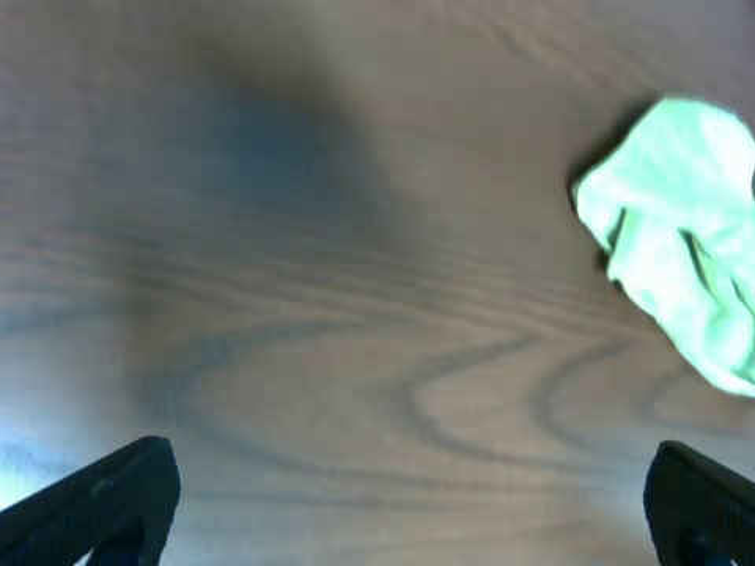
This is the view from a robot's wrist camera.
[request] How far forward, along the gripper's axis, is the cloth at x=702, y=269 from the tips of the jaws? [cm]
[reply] Still 28.0cm.
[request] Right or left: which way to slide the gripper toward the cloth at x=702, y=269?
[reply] Confirmed: right.
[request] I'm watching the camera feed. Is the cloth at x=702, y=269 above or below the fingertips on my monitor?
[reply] In the photo, the cloth at x=702, y=269 is above the fingertips.
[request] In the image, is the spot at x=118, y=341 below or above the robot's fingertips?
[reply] In the image, the spot at x=118, y=341 is above the robot's fingertips.
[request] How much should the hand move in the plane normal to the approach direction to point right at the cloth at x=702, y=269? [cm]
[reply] Shift 22.4cm to the right and 8.8cm down.
